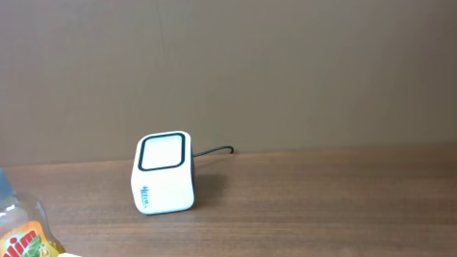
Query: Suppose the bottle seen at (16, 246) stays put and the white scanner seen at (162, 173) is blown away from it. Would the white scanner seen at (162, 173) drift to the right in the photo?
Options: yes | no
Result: yes
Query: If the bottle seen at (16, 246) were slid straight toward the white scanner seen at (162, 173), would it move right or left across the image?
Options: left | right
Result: right
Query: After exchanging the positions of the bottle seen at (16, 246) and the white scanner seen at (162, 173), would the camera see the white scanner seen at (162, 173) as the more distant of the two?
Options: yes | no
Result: no
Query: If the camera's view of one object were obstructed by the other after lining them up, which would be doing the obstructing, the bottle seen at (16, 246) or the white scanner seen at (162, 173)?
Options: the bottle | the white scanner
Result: the bottle
